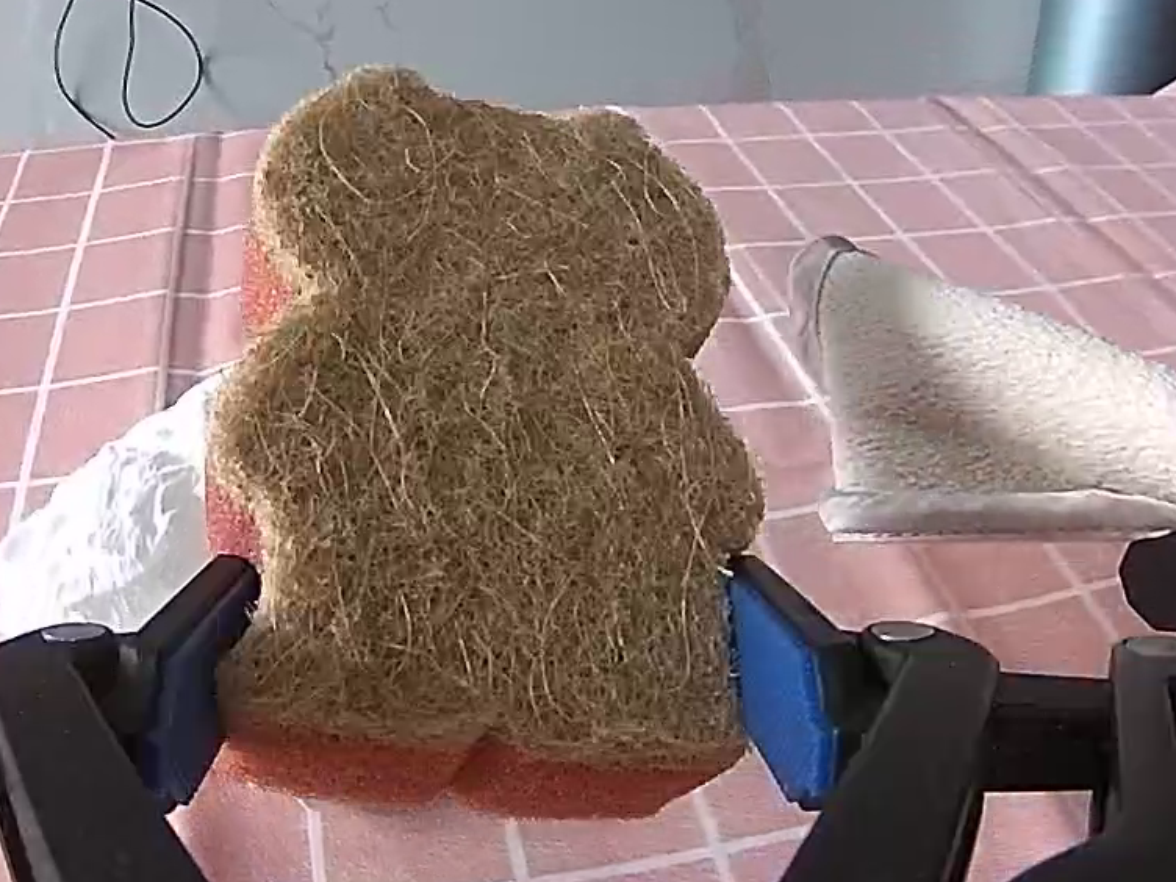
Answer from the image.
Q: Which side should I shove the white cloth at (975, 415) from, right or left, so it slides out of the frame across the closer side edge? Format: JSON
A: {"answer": "left"}
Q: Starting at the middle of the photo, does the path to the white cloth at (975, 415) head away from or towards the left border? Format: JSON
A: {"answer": "away from"}
